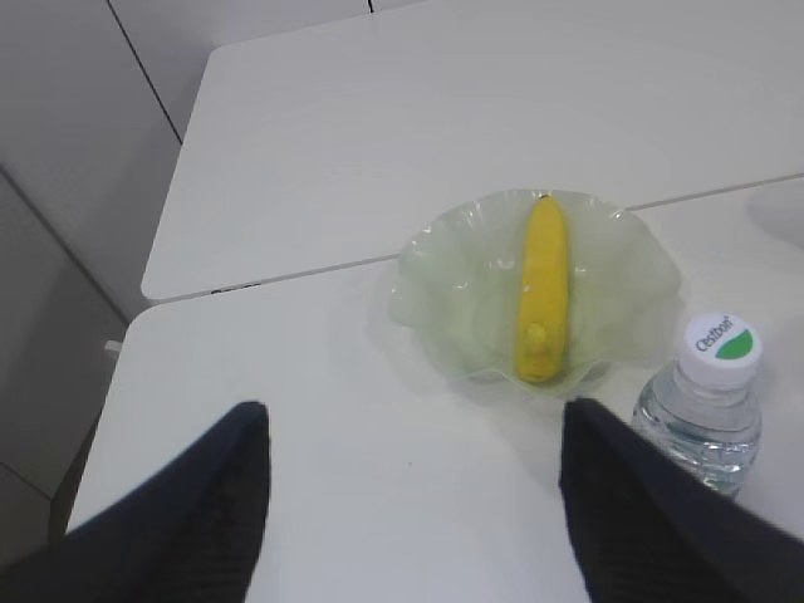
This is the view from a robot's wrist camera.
Is the strip of image to the left of the yellow banana wider than the strip to its right? Yes.
Which side border of the image, right or left, has less space between it and the yellow banana? Right.
